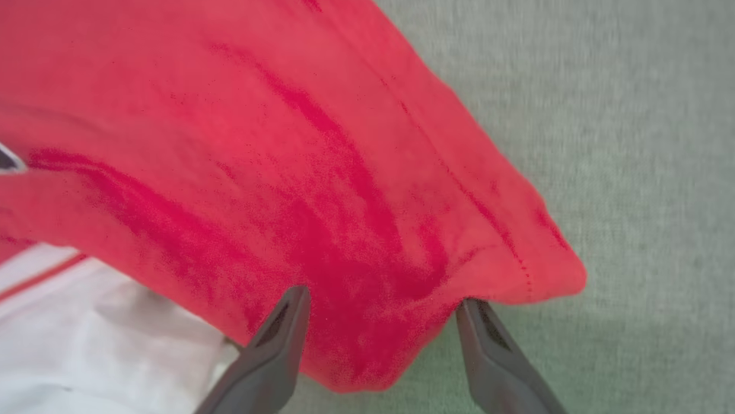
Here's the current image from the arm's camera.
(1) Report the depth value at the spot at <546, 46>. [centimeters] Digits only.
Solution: 13.8
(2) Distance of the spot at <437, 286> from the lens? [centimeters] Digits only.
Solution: 11.9
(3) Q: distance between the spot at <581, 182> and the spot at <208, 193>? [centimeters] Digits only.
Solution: 12.9
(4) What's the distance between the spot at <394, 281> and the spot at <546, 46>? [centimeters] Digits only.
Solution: 10.1
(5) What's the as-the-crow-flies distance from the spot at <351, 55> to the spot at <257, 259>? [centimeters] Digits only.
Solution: 8.3
